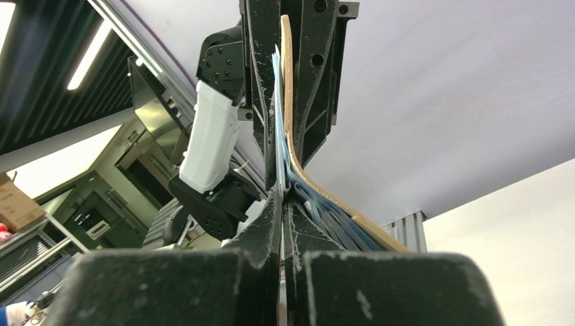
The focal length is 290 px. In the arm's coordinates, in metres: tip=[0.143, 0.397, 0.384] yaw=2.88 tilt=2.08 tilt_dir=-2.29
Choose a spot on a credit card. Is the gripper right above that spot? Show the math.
Credit card: pixel (279, 177)
Spot straight below the gripper: (282, 197)
Offset right in the picture ≈ 0.005 m
Offset up in the picture ≈ 0.000 m
Picture right, in the arm's axes = (cos(yaw), sin(yaw)) = (cos(2.88), sin(2.88)) = (-0.966, 0.259)
Picture up, in the arm's axes = (-sin(yaw), cos(yaw)) = (-0.259, -0.966)
Move = offset right · picture right + offset up · picture up = 0.005 · (-0.966, 0.259) + 0.000 · (-0.259, -0.966) = (-0.005, 0.001) m
New position = tip + move = (0.143, 0.397) + (-0.005, 0.001) = (0.138, 0.398) m
Length of the move = √((-0.005)² + 0.001²) = 0.005 m
Lined up (within 0.02 m)? 0.005 < 0.02, so yes
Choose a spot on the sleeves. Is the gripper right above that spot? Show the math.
Sleeves: pixel (329, 214)
Spot straight below the gripper: (282, 197)
Offset right in the picture ≈ 0.017 m
Offset up in the picture ≈ -0.030 m
Picture right, in the arm's axes = (cos(yaw), sin(yaw)) = (cos(2.88), sin(2.88)) = (-0.966, 0.259)
Picture up, in the arm's axes = (-sin(yaw), cos(yaw)) = (-0.259, -0.966)
Move = offset right · picture right + offset up · picture up = 0.017 · (-0.966, 0.259) + (-0.030) · (-0.259, -0.966) = (-0.009, 0.033) m
New position = tip + move = (0.143, 0.397) + (-0.009, 0.033) = (0.134, 0.430) m
Length of the move = √((-0.009)² + 0.033²) = 0.034 m
Lined up (within 0.02 m)? 0.034 ≥ 0.02, so no
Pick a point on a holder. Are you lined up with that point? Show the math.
Holder: pixel (286, 81)
Spot straight below the gripper: (282, 197)
Offset right in the picture ≈ 0.037 m
Offset up in the picture ≈ 0.031 m
Picture right, in the arm's axes = (cos(yaw), sin(yaw)) = (cos(2.88), sin(2.88)) = (-0.966, 0.259)
Picture up, in the arm's axes = (-sin(yaw), cos(yaw)) = (-0.259, -0.966)
Move = offset right · picture right + offset up · picture up = 0.037 · (-0.966, 0.259) + 0.031 · (-0.259, -0.966) = (-0.044, -0.020) m
New position = tip + move = (0.143, 0.397) + (-0.044, -0.020) = (0.099, 0.377) m
Length of the move = √((-0.044)² + (-0.020)²) = 0.048 m
Lined up (within 0.02 m)? 0.048 ≥ 0.02, so no
